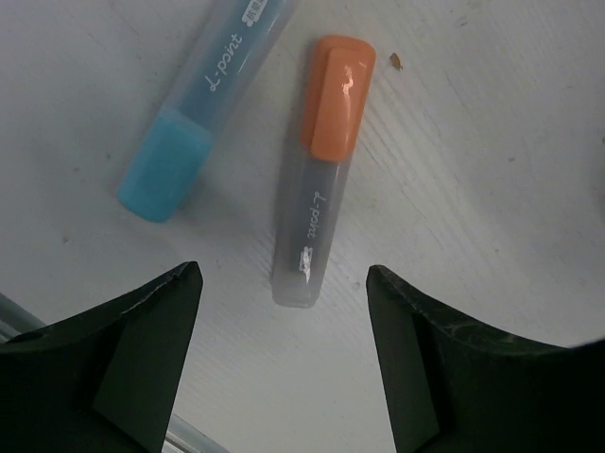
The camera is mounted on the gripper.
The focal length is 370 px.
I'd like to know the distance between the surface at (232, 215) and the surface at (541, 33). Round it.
roughly 15 cm
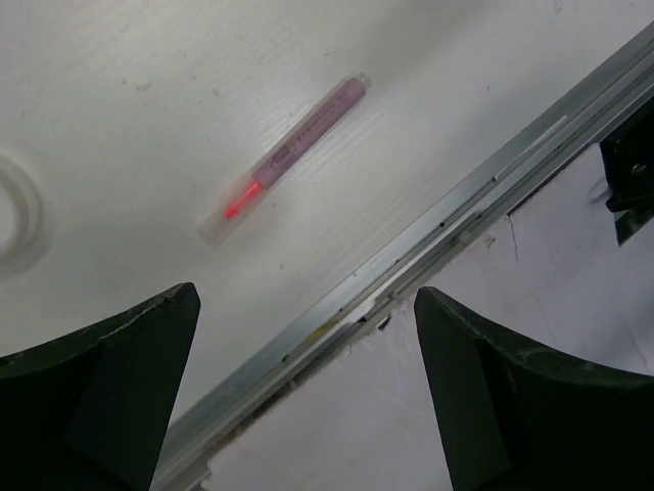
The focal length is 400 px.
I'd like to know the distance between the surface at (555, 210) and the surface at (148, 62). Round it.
roughly 29 cm
